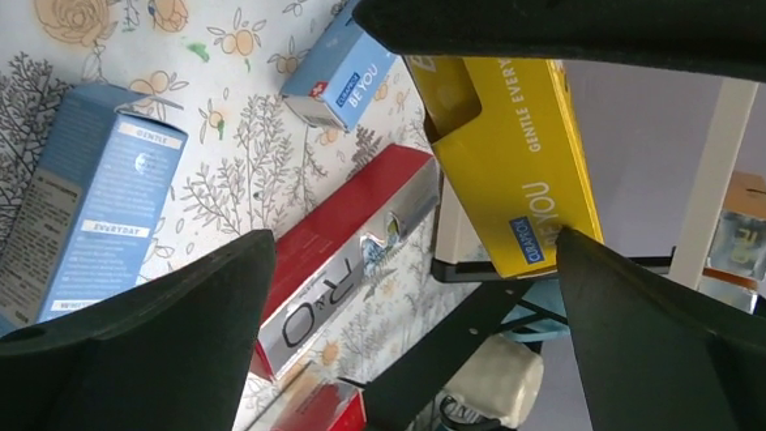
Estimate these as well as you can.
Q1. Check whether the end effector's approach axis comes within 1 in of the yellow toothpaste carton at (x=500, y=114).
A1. No

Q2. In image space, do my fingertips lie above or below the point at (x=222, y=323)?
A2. Above

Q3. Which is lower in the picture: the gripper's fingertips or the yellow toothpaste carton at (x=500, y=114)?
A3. The gripper's fingertips

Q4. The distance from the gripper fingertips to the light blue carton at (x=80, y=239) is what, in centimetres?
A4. 12.5 cm

